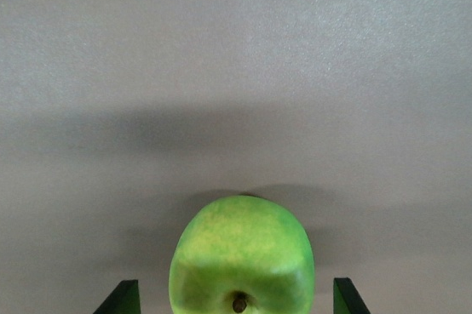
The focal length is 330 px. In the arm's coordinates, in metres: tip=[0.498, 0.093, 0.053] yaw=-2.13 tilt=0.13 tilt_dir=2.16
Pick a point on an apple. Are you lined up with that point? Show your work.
Apple: pixel (240, 271)
Going straight down, the gripper lands at: (236, 285)
Gap right in the image ≈ 0.003 m
Gap up in the image ≈ 0.014 m
Image right, in the arm's axes = (cos(yaw), sin(yaw)) = (cos(-2.13), sin(-2.13)) = (-0.531, -0.848)
Image up, in the arm's axes = (-sin(yaw), cos(yaw)) = (0.848, -0.531)
Move = gap right * image right + gap up * image up = 0.003 * (-0.531, -0.848) + 0.014 * (0.848, -0.531) = (0.010, -0.010) m
Target = tip + move = (0.498, 0.093) + (0.010, -0.010) = (0.508, 0.083) m
Length of the move = sqrt(0.010^2 + (-0.010)^2) = 0.014 m
Lined up (within 0.02 m)? 0.014 < 0.02, so yes
